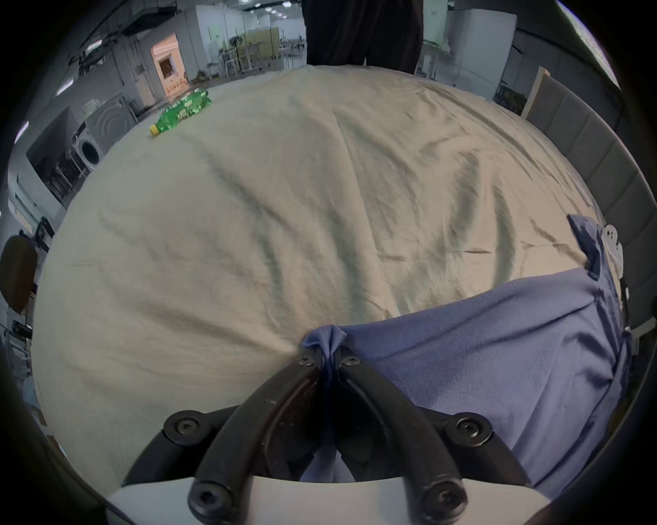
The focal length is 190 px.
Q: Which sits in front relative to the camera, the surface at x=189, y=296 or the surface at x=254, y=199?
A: the surface at x=189, y=296
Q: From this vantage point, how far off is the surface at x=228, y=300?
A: 0.101 m
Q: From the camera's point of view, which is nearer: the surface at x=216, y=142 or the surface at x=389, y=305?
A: the surface at x=389, y=305
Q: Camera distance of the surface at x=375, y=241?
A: 0.118 m
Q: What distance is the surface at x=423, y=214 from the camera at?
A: 0.128 m
